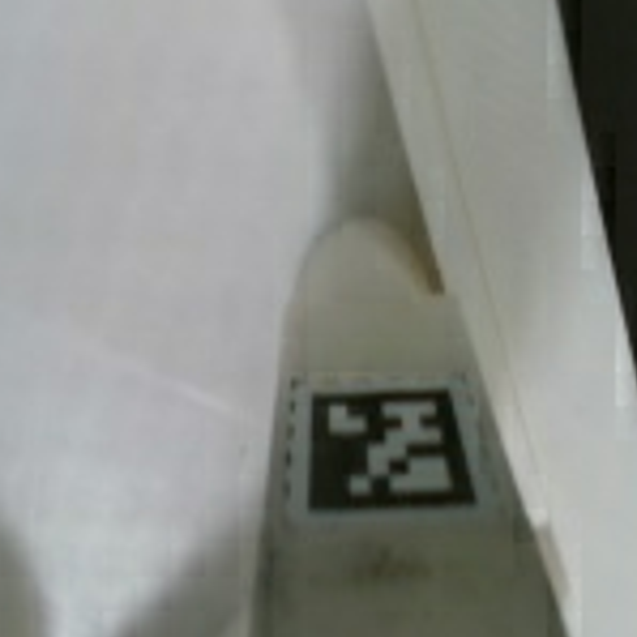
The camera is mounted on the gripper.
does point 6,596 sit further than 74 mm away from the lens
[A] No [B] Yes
B
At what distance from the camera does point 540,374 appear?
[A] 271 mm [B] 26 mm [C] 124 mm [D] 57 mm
C
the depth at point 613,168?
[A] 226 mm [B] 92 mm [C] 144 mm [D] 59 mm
C
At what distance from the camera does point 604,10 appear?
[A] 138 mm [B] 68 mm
A
